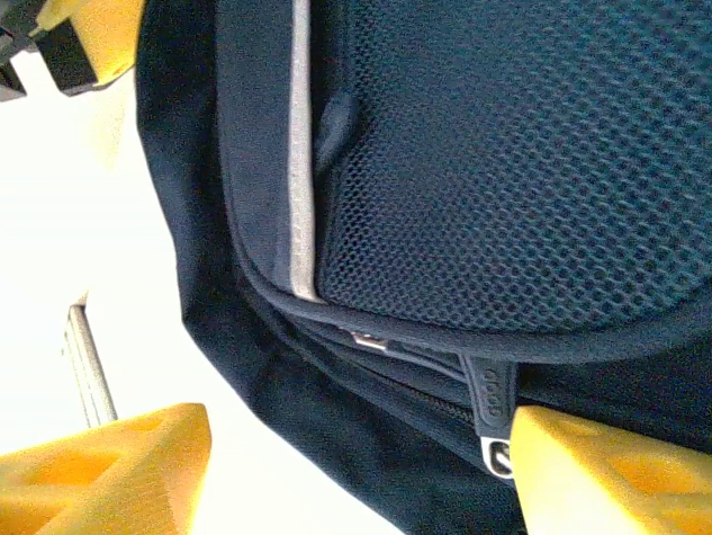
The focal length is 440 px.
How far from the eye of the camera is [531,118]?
0.074m

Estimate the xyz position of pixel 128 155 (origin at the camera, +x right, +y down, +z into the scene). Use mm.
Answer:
(-225, -110, 431)

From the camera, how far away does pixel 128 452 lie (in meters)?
0.070

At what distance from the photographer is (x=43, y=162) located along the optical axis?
47.9 cm

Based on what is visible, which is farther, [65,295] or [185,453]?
[65,295]

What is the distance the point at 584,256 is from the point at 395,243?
37 millimetres

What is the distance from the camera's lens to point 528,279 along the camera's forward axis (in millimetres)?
75

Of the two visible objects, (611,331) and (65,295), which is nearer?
(611,331)

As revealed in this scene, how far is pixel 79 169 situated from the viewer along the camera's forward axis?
1.648 ft

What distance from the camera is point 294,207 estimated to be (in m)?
0.105

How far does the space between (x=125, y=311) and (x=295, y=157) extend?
0.376 metres

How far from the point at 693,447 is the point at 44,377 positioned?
760mm

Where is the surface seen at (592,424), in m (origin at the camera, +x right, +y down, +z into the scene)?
(0.043, 0.028, 0.080)

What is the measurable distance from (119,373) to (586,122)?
455mm

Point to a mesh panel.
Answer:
(525, 166)

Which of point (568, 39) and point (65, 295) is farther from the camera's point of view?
point (65, 295)

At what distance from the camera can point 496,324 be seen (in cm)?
7.8

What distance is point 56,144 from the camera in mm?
477
